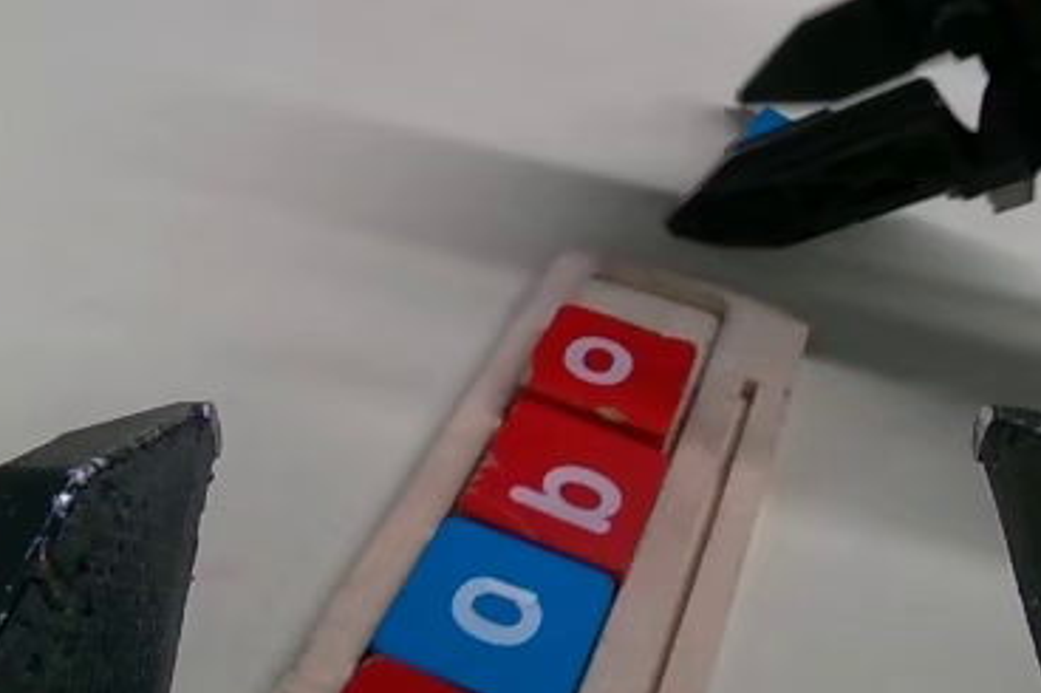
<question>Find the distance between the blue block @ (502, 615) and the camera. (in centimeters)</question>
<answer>~17.6 cm</answer>
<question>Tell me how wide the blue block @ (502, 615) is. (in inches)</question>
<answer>~1.2 in</answer>
